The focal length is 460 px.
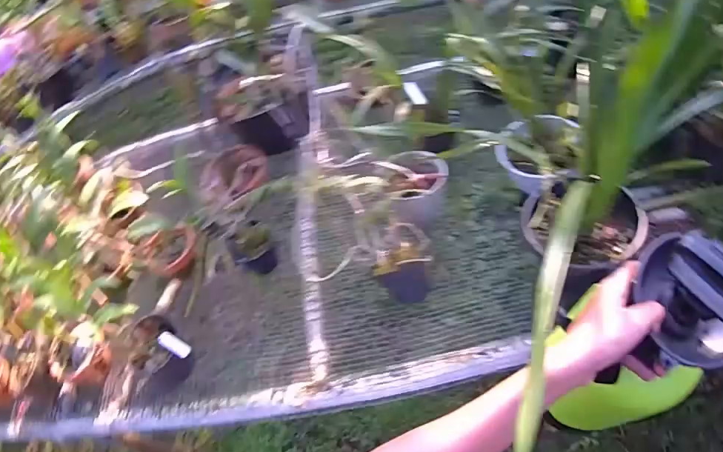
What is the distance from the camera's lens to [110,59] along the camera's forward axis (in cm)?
171.9

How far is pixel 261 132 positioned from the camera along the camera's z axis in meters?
1.122

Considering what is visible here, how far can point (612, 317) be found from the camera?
0.336 metres

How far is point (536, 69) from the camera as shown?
98.3cm

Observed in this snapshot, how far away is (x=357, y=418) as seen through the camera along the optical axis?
1463 millimetres

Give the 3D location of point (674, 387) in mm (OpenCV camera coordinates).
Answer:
(349, 182, 402)

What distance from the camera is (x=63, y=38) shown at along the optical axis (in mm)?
1519

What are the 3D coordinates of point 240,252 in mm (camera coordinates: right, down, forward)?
(-276, 57, 1012)

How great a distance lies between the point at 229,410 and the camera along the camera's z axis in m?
0.856

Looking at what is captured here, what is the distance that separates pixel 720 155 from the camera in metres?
0.850

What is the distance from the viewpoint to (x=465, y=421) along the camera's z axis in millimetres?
370

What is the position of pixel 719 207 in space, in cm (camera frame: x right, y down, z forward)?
(79.4, -5.8, 79.4)
